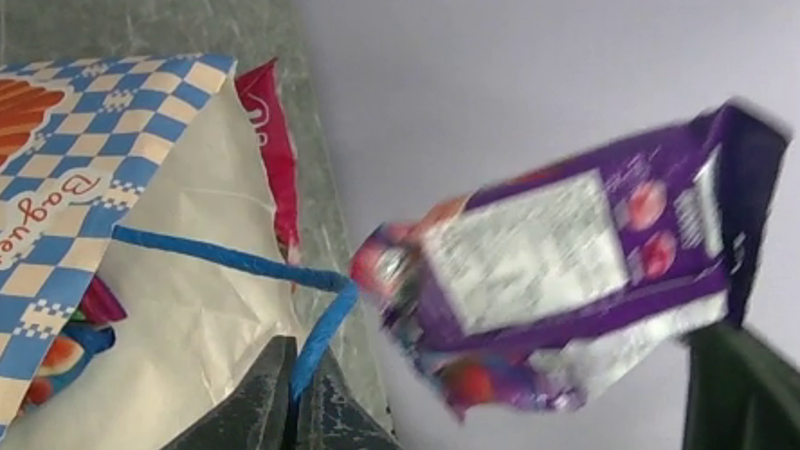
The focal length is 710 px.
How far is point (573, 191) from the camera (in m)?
0.245
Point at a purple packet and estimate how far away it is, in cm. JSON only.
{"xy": [537, 283], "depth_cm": 25.3}
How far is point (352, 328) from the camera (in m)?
0.829
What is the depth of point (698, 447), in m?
0.298
